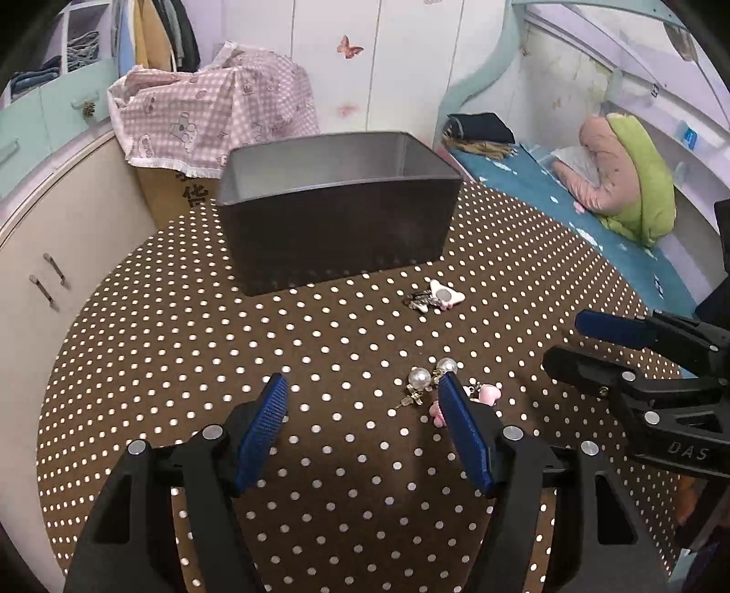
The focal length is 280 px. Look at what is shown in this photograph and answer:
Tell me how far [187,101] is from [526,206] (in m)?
0.81

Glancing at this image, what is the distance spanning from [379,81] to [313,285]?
4.673 feet

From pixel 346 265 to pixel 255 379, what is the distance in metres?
0.09

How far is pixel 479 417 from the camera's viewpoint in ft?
0.27

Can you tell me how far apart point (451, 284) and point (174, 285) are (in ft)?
0.65

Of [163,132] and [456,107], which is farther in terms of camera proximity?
[456,107]

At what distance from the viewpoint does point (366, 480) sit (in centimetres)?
10.9

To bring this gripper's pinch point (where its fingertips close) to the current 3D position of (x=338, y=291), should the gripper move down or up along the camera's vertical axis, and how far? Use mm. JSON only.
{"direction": "up", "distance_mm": 43}

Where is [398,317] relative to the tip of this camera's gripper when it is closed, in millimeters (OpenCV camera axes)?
(20, -28, 37)

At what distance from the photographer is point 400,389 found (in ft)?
0.45

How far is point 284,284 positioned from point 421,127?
151.0 cm

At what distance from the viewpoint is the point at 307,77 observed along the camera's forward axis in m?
0.95

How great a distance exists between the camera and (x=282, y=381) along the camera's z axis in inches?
4.49

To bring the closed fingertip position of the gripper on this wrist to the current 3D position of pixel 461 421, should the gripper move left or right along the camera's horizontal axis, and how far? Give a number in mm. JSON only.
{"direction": "right", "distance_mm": 33}

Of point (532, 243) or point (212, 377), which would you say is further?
point (532, 243)

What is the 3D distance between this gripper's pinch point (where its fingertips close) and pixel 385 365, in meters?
0.02

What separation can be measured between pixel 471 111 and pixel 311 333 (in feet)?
5.24

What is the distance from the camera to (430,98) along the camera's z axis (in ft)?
3.78

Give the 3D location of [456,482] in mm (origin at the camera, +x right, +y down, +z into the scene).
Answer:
(42, 83, 108)

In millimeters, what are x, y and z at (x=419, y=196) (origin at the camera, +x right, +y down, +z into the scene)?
(30, -62, 151)

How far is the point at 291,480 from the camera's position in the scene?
0.348 feet

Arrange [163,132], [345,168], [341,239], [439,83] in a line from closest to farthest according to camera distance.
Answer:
1. [341,239]
2. [345,168]
3. [163,132]
4. [439,83]

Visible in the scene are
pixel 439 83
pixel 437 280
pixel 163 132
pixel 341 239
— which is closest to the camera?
pixel 341 239

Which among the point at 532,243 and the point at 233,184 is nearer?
the point at 233,184

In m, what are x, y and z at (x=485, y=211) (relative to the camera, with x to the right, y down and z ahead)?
(0.120, -0.095, 0.256)

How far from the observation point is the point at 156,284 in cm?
17.2

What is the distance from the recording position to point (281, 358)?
14.6 cm
